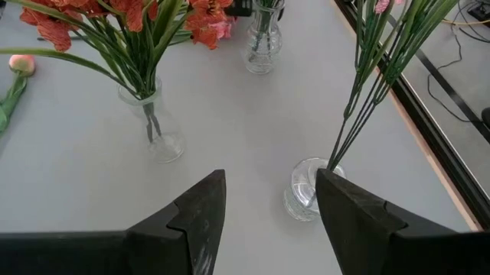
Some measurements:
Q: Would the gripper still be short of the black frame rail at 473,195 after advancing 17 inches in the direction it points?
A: no
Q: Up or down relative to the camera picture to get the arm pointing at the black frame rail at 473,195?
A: down
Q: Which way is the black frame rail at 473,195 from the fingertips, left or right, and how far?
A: right 13.6 inches
